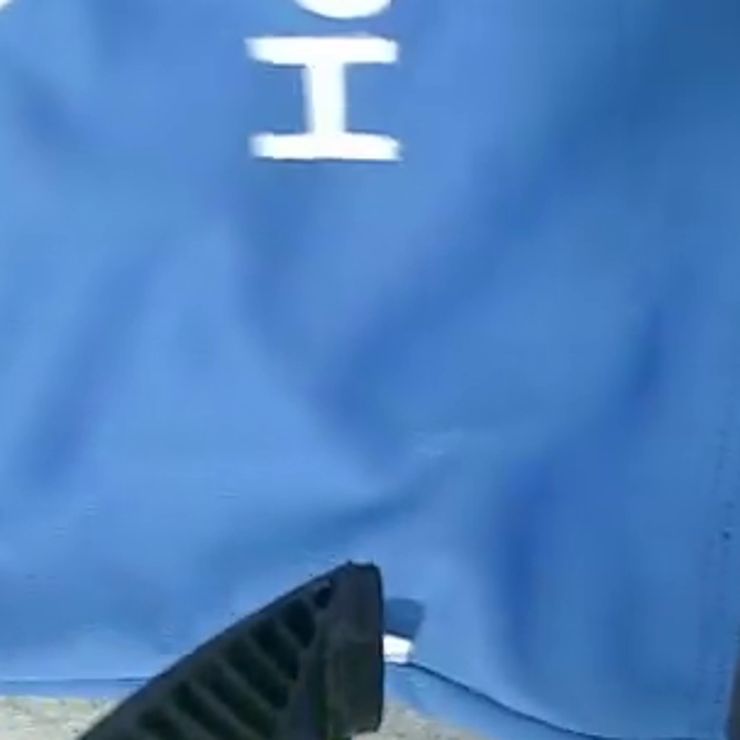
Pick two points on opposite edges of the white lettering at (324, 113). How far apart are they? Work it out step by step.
Physical size ≈ 1.8 cm
Edge pixels: (324, 37), (324, 159)
Size in pixels = 159 − 37 = 122 px
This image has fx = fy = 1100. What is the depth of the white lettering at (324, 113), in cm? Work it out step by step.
Distance from the camera = focal length × physical size ÷ size in pixels = 1100 × 1.8 ÷ 122 = 16.2 cm
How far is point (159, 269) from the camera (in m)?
0.178
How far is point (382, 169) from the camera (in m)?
0.170
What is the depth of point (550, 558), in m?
0.198
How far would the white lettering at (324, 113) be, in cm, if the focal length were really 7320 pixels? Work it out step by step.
Distance from the camera = focal length × physical size ÷ size in pixels = 7320 × 1.8 ÷ 122 = 108.0 cm
